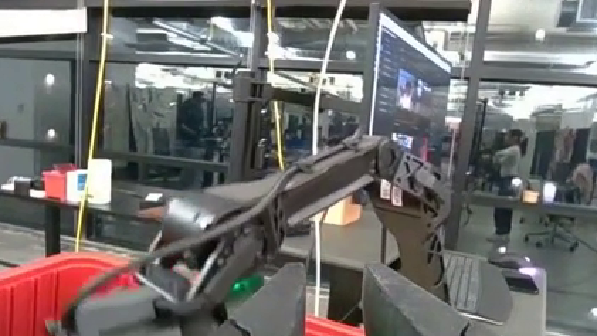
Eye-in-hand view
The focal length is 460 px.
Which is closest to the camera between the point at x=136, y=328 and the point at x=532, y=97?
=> The point at x=136, y=328
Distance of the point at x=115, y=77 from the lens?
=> Approximately 410.2 centimeters
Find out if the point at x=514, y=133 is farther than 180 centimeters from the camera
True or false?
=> True
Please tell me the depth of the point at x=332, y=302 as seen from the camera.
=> Approximately 101.0 centimeters
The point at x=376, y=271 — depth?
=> Approximately 9.8 centimeters
